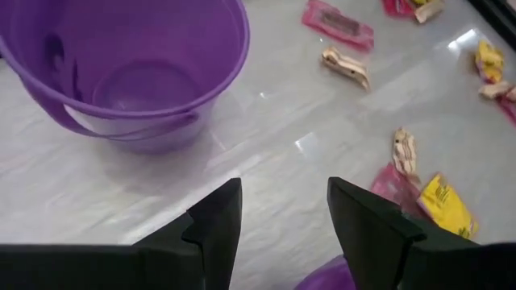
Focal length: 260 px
right or left: which way should the pink packet near column 323, row 17 be moved, in this photo, to come into line with the gripper? left
Robot gripper question: is the yellow packet near column 439, row 201 within 20cm of the fingertips in a straight line? no
Which direction, right or left, would a robot push the purple bucket near column 126, row 64 to get it to the yellow packet near column 439, row 201? right
With the pink packet near column 323, row 17 as the fixed target, is the yellow packet near column 439, row 201 moved down or up in the image? up
